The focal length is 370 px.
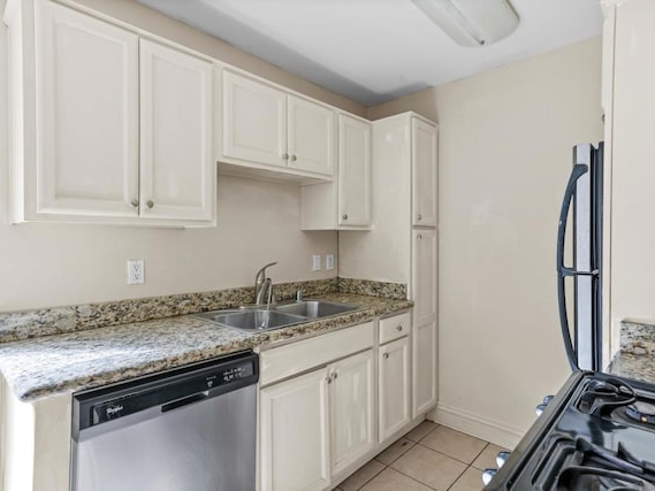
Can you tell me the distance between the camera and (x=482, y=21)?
6.28 feet

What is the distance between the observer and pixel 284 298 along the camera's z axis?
2.50 metres

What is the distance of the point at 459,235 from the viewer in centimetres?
265

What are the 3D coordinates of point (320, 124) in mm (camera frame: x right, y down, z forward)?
(-43, -743, 2279)

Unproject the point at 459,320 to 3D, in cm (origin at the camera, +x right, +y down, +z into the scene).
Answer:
(94, 53, 266)

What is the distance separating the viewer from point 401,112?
2958mm

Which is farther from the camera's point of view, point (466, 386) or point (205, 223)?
point (466, 386)

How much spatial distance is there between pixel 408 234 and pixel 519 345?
3.31 ft

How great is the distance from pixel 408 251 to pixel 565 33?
59.7 inches

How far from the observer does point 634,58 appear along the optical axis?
1.30m

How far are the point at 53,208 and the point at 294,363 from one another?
114 cm

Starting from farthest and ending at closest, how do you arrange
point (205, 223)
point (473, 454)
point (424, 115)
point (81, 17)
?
point (424, 115) > point (473, 454) > point (205, 223) > point (81, 17)

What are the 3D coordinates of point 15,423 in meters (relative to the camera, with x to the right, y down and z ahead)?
(-1.06, 0.61, 1.25)

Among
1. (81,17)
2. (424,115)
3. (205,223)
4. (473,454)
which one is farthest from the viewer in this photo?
(424,115)

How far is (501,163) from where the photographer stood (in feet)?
8.07

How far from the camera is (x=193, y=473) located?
1.33 m

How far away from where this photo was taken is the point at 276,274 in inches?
97.7

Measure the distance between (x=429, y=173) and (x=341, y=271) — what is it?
990 millimetres

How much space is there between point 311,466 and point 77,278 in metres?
1.38

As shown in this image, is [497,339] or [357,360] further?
[497,339]

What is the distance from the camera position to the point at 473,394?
102 inches

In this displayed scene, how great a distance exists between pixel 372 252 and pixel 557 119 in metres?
1.41

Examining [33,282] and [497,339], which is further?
[497,339]
